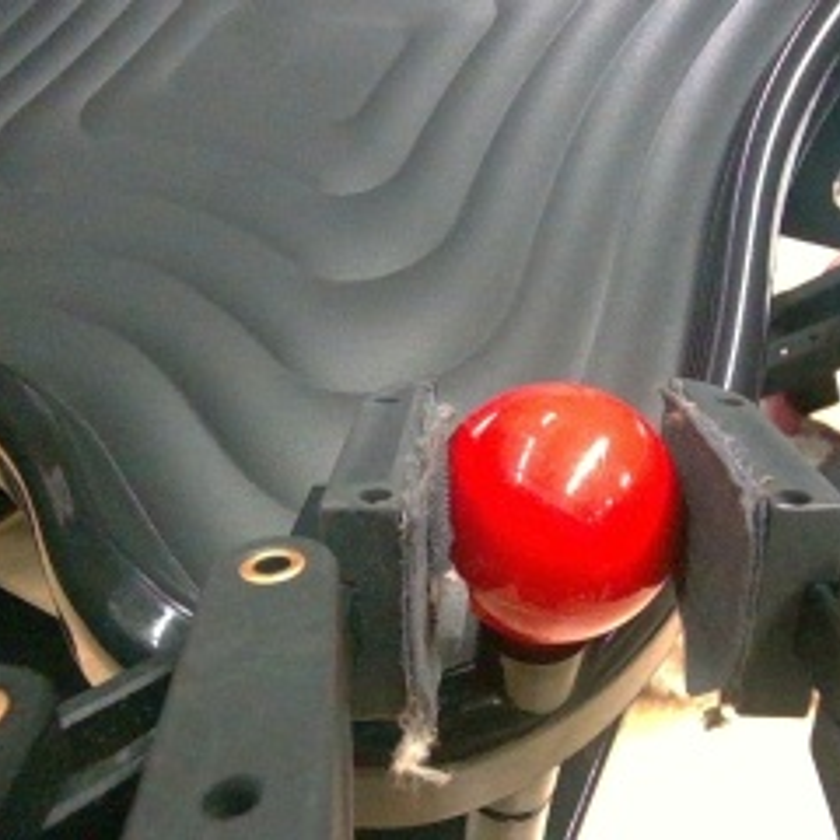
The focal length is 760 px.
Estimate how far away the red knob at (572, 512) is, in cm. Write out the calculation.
True size ≈ 2.7 cm
Endpoints: (453, 512), (673, 512)
Size in the image = 673 − 453 = 220 px
Depth = focal length × true size ÷ size in the image = 760 × 2.7 ÷ 220 = 9.3 cm
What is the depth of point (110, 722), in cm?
6.3
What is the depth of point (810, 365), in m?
0.258
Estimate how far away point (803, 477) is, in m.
0.079
